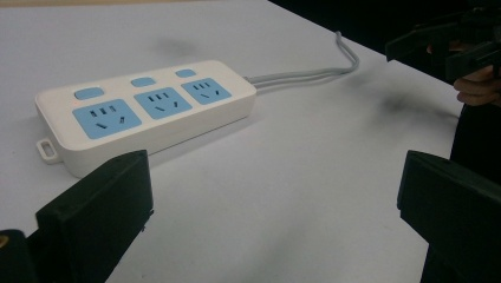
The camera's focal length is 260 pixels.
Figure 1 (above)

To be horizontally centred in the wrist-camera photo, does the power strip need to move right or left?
right

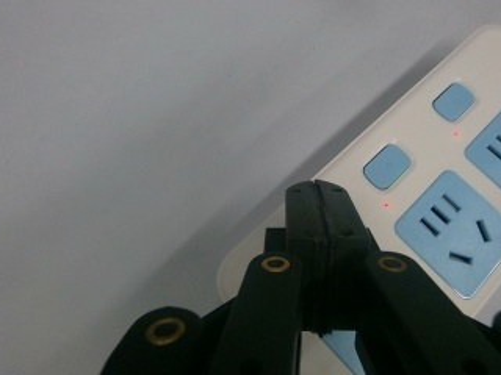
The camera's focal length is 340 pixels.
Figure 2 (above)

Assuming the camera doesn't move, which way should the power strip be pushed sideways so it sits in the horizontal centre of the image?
left

